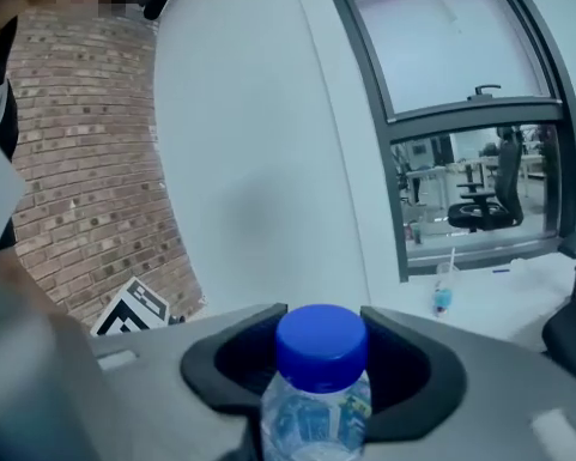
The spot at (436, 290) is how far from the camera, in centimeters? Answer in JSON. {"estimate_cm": 45.0}
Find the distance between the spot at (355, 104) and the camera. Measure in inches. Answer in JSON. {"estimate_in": 15.0}
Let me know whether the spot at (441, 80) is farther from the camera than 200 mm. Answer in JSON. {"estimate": true}
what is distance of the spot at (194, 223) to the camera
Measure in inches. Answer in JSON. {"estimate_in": 36.6}
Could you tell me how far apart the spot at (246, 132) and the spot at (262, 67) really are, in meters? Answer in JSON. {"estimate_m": 0.236}
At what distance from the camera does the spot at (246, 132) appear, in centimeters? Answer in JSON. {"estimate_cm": 59.7}
